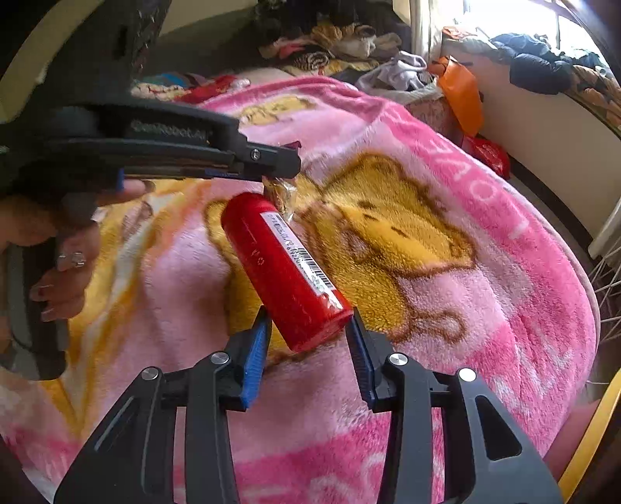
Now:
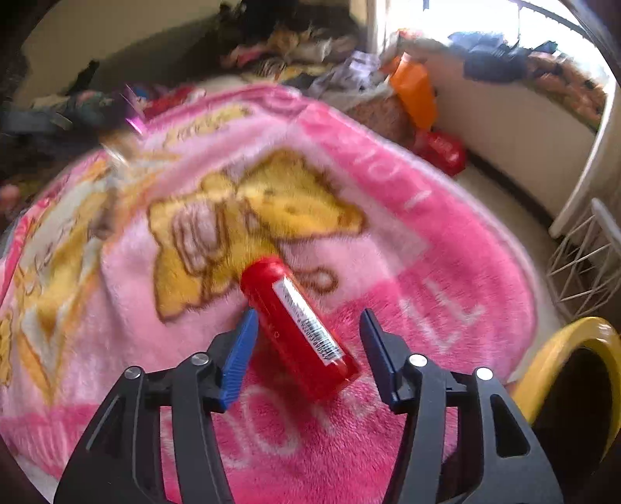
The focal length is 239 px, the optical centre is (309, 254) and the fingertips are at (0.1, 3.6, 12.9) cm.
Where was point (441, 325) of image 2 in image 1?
[544, 370]
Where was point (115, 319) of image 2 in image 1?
[163, 360]
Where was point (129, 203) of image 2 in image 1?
[177, 202]
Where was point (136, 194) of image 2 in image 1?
[187, 190]
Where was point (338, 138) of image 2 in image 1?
[431, 146]
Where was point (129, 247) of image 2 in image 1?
[182, 261]
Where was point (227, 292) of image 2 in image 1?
[335, 338]
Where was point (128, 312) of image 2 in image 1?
[182, 352]
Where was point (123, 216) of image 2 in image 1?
[171, 219]
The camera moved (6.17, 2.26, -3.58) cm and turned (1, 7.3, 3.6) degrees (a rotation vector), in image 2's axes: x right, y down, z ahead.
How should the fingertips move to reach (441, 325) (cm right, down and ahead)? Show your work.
In image 1: (544, 370)
Lens distortion: too large to triangulate
Depth ~ 13.8 cm
Right of the camera ~ 8.9 cm
Down from the camera ~ 4.7 cm
From the fingertips = (right, down, depth) - fingertips = (8.9, 4.7, 13.8) - (0.1, 3.6, 12.9) = (8.8, 1.1, 0.9) cm
Between the fingers? no
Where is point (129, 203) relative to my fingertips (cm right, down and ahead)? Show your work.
In image 1: (177, 202)
Lens distortion: too large to triangulate
Depth ~ 21.5 cm
Right of the camera ~ -21.1 cm
Down from the camera ~ -6.0 cm
From the fingertips = (right, down, depth) - fingertips = (-21.1, -6.0, 21.5) - (0.1, 3.6, 12.9) = (-21.2, -9.6, 8.6) cm
Between the fingers? no
